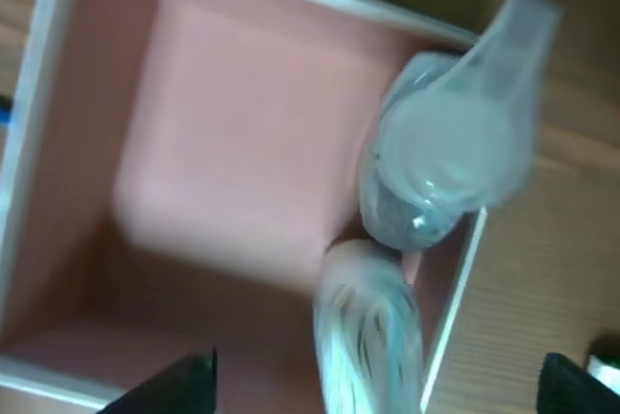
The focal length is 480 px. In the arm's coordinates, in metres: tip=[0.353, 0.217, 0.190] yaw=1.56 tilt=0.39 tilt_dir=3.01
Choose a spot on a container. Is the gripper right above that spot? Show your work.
Container: at (213, 65)
Spot straight below the gripper: (366, 317)
Offset right in the image ≈ -0.086 m
Offset up in the image ≈ 0.115 m
Image right, in the arm's axes = (cos(yaw), sin(yaw)) = (cos(1.56), sin(1.56)) = (0.011, 1.000)
Image up, in the arm's axes = (-sin(yaw), cos(yaw)) = (-1.000, 0.011)
Move = offset right × image right + offset up × image up = -0.086 × (0.011, 1.000) + 0.115 × (-1.000, 0.011) = (-0.116, -0.085) m
New position = tip + move = (0.353, 0.217) + (-0.116, -0.085) = (0.237, 0.132) m
Length of the move = √((-0.116)² + (-0.085)²) = 0.144 m
Lined up (within 0.02 m)? 0.144 ≥ 0.02, so no
